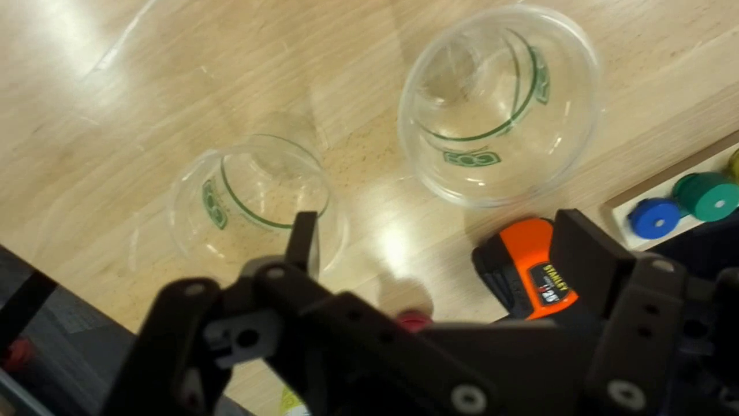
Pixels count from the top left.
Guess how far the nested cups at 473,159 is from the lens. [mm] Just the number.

318

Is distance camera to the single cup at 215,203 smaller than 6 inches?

no

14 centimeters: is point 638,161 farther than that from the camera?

yes

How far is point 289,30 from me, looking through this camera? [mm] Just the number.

279

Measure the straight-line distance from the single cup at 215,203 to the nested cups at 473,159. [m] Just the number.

0.201

